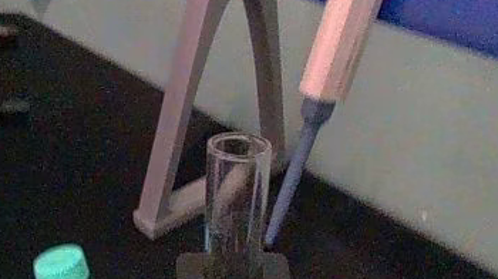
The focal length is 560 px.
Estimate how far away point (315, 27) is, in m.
0.487
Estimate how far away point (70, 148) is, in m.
0.548
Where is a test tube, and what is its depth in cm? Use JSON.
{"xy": [226, 214], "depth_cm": 13.9}
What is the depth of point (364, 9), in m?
0.283
